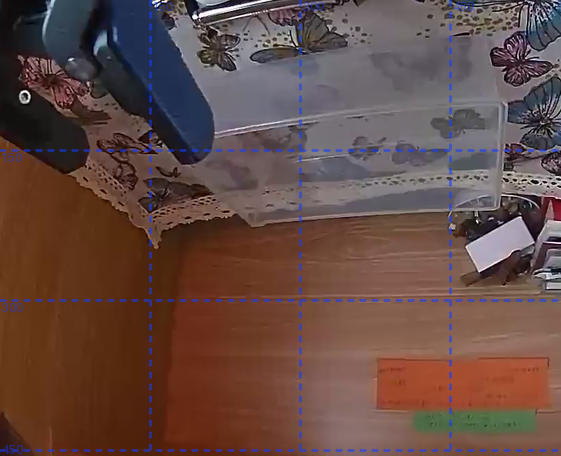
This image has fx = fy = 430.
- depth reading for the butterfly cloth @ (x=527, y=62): 27cm.
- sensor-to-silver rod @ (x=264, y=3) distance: 27cm.
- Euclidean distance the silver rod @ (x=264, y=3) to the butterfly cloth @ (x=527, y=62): 20cm.
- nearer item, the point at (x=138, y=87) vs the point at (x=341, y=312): The point at (x=138, y=87).
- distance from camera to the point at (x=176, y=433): 56cm.
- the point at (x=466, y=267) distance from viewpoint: 49cm.
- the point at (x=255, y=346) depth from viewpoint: 57cm.
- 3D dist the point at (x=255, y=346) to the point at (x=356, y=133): 32cm.
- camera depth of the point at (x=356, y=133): 41cm.
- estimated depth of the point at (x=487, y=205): 36cm.
